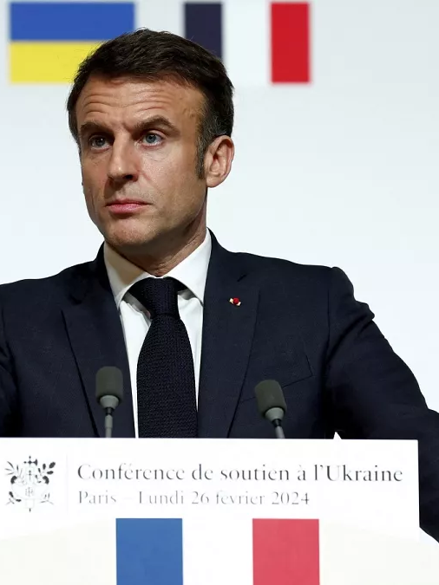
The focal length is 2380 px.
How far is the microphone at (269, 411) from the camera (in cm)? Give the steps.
Opposite edges: (265, 379), (279, 438)
Real size across the view: about 9.8 cm
Size in the image = sqrt((279 - 265)^2 + (438 - 379)^2) = 61 px
Depth = focal length * real size / size in the image = 2380 * 9.8 / 61 = 382.4 cm
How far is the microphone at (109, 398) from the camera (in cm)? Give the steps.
Opposite edges: (109, 366), (109, 438)
Real size across the view: about 11.6 cm
Size in the image = 438 - 366 = 72 px
Depth = focal length * real size / size in the image = 2380 * 11.6 / 72 = 383.4 cm
